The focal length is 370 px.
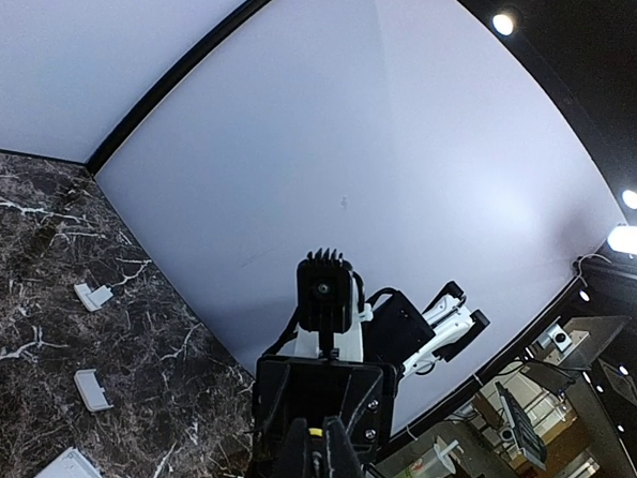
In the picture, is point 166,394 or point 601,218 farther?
point 601,218

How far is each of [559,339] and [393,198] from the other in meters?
0.53

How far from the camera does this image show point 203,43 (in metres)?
0.77

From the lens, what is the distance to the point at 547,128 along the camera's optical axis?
717mm

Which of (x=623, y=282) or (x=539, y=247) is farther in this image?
(x=539, y=247)

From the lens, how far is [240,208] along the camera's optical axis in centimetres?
80.0

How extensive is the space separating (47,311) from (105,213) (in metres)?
0.35

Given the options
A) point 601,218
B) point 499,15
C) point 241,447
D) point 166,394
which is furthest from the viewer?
point 499,15

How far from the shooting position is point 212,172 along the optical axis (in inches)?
31.63

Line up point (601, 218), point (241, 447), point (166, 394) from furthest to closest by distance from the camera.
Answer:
point (601, 218) > point (241, 447) > point (166, 394)

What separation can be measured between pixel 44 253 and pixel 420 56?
836mm

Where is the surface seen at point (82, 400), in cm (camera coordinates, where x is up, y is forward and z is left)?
(-19.6, 35.1, 28.3)

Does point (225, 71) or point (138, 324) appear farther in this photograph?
point (225, 71)

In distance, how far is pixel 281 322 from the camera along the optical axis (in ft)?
2.61

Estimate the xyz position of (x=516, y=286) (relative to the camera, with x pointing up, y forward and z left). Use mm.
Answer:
(-108, 749, -450)

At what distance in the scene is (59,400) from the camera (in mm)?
320

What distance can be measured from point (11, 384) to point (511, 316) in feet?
2.97

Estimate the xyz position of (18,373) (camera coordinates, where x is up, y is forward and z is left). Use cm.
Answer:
(-15.0, 29.2, 33.0)

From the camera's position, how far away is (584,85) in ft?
5.46

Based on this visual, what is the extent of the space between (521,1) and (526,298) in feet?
6.81

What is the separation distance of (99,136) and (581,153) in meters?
1.17

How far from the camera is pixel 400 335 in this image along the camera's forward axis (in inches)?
12.46

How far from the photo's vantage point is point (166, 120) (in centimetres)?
81.1
